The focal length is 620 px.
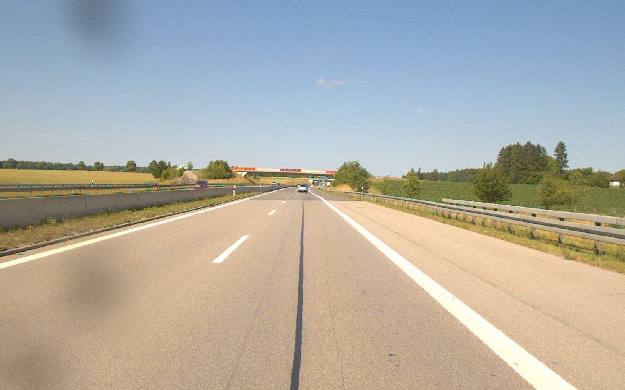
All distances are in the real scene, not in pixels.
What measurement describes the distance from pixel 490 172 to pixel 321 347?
7470cm

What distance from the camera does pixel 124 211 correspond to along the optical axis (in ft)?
83.3

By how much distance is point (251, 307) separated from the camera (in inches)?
298

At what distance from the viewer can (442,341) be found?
6.07 metres

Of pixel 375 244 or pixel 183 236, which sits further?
pixel 183 236

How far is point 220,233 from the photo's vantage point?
60.1 feet

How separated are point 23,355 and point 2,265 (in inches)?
263

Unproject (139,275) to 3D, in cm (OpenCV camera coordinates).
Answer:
(-278, 124, 1002)

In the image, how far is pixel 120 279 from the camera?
31.6ft

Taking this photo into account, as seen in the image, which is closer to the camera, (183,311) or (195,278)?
(183,311)

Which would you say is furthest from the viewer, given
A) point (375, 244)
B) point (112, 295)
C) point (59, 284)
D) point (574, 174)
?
point (574, 174)

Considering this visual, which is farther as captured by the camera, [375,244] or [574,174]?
[574,174]

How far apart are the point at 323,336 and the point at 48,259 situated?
25.4 ft

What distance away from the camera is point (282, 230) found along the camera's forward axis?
19.4m

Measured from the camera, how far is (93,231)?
18389 millimetres

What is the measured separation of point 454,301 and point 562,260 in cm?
555

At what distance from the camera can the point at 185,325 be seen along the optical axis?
658 cm

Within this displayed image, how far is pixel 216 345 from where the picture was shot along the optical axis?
19.1 ft

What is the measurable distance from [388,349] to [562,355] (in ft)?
5.14

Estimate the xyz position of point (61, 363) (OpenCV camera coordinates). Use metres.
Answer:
(-2.09, 1.34, 5.22)

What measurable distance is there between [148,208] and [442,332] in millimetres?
24590

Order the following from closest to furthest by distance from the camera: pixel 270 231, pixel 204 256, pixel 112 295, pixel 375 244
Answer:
pixel 112 295
pixel 204 256
pixel 375 244
pixel 270 231

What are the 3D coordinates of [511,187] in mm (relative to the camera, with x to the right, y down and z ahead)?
(25106, -907, 77767)
